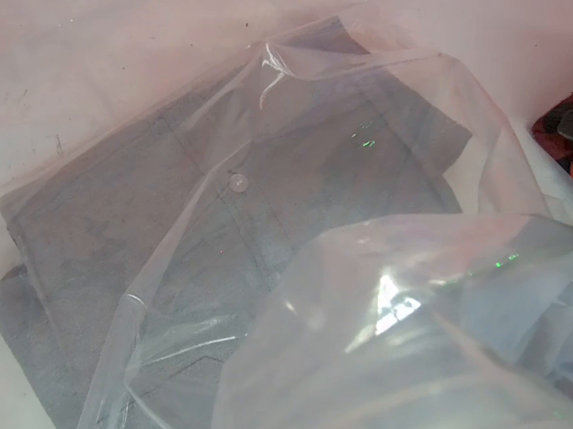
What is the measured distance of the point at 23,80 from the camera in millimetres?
304

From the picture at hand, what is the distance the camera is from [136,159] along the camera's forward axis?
308 mm

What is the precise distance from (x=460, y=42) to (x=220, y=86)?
0.717 ft

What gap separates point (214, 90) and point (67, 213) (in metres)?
0.141

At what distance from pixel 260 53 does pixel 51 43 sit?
0.530 feet

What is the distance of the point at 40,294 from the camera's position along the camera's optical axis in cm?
25.7

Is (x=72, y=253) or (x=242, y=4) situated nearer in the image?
(x=72, y=253)

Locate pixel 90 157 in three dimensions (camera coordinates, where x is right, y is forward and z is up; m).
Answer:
(-0.137, 0.299, 0.037)

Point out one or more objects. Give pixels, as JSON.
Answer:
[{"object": "folded grey shirt", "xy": [178, 198]}]

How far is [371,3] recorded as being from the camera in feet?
1.376

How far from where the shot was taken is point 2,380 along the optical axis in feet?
0.783

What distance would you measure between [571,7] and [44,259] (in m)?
0.512

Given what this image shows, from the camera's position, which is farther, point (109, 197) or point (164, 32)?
point (164, 32)

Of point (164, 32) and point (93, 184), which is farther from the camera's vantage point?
point (164, 32)

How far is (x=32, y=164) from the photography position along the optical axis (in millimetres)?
286

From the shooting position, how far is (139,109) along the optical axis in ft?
1.058

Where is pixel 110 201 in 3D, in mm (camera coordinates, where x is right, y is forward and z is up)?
(-120, 292, 8)

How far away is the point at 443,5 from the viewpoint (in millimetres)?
443
